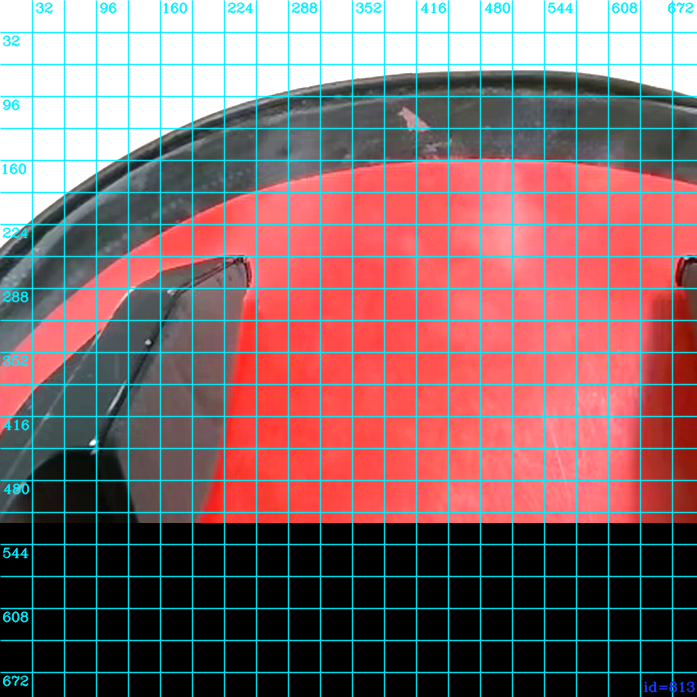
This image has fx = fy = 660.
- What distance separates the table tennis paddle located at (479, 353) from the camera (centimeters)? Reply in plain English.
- Relative to the camera, the table tennis paddle located at (479, 353) sits at a depth of 10.2 cm.
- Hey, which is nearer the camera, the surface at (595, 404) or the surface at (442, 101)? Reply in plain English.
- Of the surface at (595, 404) and the surface at (442, 101), the one in front from the camera's view is the surface at (595, 404).
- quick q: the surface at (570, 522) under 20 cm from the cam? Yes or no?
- yes
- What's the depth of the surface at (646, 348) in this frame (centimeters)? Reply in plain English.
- The scene depth at the surface at (646, 348) is 9.8 cm.
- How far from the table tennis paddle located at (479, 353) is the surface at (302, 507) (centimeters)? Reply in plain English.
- Going straight from the surface at (302, 507) to the table tennis paddle located at (479, 353) covers 3.4 cm.
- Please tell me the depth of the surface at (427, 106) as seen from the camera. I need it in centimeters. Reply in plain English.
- Seen from the camera, the surface at (427, 106) lies at a depth of 12.6 cm.
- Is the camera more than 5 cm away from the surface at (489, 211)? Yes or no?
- yes
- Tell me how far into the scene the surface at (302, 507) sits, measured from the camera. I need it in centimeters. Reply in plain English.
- From the viewpoint of this photo, the surface at (302, 507) is 9.4 cm away.
